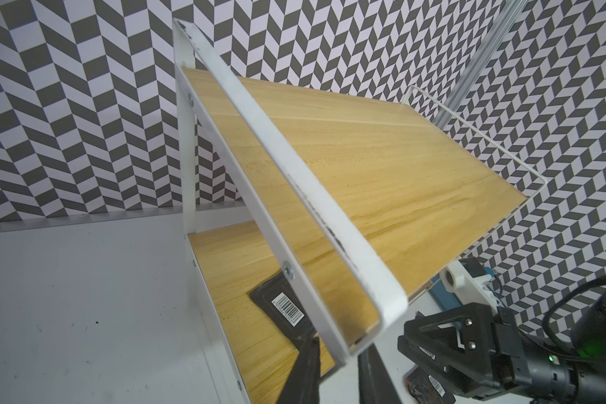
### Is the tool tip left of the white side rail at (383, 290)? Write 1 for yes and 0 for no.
1

